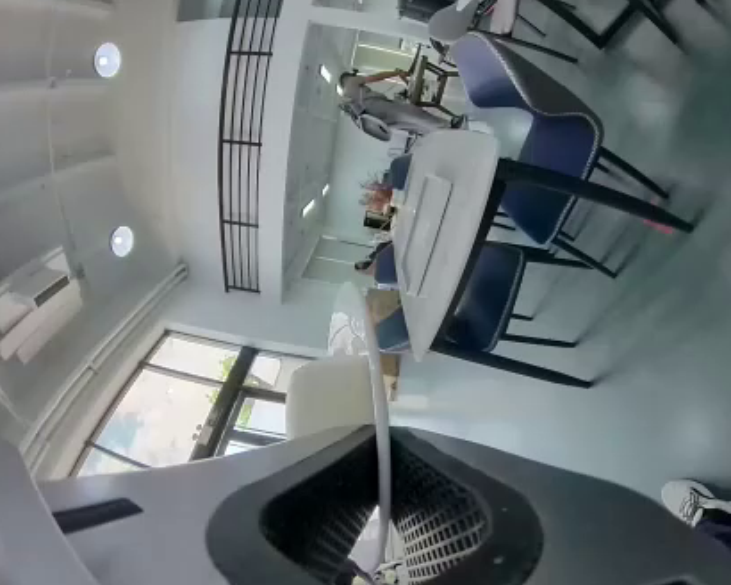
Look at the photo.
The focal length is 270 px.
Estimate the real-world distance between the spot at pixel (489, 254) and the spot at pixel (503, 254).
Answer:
~0.08 m
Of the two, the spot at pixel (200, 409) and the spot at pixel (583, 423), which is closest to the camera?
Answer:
The spot at pixel (583, 423)
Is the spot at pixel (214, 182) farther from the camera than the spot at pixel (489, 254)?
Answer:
Yes
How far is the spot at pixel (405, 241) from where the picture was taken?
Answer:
~1.21 m
